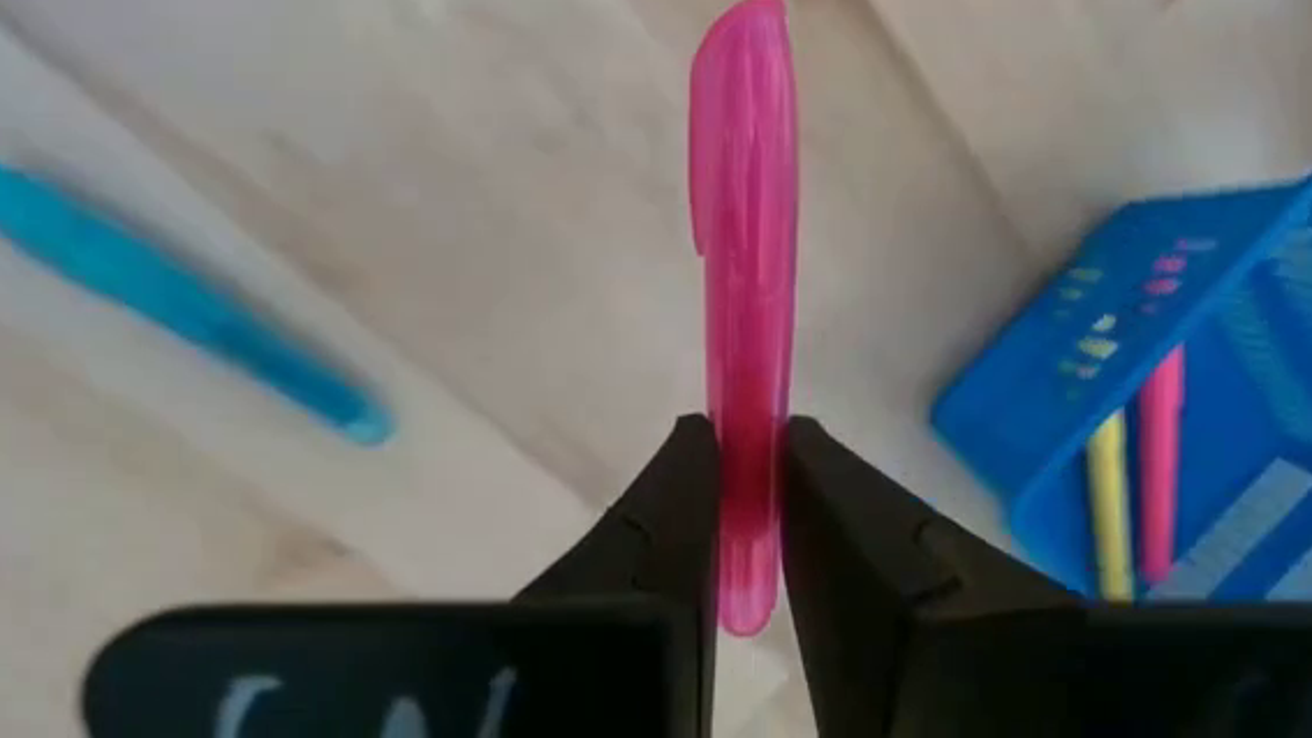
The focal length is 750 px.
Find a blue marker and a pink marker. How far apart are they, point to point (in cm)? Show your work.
Blue marker: at (172, 299), depth ~ 15.0 cm
Pink marker: at (741, 253), depth ~ 9.9 cm
Difference in the image plane ~ 11.1 cm
Depth difference = 15.0 - 9.9 = 5.1 cm
Distance = sqrt(difference in the image plane**2 + depth difference**2) = sqrt(11.1**2 + 5.1**2) = 12.2 cm
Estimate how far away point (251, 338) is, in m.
0.157
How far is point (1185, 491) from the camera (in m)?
0.262
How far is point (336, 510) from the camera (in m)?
0.179
